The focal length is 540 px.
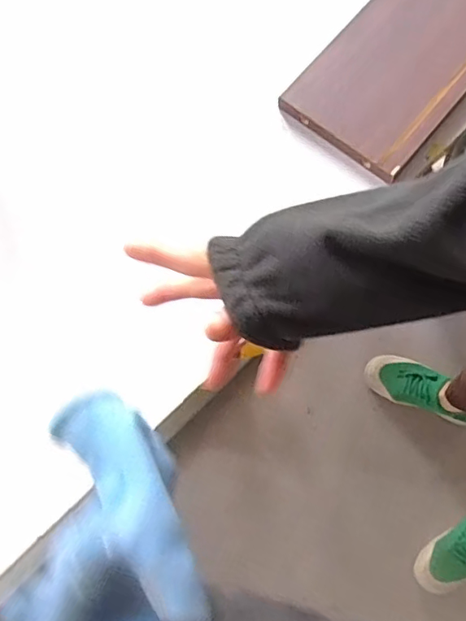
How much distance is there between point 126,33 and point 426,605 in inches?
45.76

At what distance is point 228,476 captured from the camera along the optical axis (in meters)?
1.17

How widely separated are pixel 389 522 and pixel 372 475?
10.3 cm

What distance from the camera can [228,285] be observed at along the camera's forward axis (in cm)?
31.8

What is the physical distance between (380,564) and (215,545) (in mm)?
352

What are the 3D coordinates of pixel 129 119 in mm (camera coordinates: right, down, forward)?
(-139, -259, 746)

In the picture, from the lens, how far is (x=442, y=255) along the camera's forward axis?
30.7cm

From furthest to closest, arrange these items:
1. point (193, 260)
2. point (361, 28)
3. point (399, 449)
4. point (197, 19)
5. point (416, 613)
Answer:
point (399, 449), point (416, 613), point (197, 19), point (361, 28), point (193, 260)

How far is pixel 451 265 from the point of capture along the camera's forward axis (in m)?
0.31

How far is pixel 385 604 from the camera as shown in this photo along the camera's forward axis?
1.08 meters

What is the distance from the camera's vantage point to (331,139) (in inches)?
20.81

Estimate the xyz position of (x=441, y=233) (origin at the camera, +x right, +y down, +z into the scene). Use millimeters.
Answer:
(118, -44, 300)

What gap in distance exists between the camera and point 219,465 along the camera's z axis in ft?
3.84

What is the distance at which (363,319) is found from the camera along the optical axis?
32.6 centimetres

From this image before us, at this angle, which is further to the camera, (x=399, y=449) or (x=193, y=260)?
(x=399, y=449)

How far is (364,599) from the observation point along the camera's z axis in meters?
1.09

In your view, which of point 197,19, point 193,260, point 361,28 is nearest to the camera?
point 193,260

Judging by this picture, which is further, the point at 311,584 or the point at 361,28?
the point at 311,584

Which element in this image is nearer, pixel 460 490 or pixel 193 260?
pixel 193 260

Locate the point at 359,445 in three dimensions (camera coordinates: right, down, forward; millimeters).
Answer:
(290, 307, 1218)

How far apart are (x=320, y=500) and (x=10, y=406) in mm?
770

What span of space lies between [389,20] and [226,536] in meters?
0.95

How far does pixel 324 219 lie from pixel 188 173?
511 mm
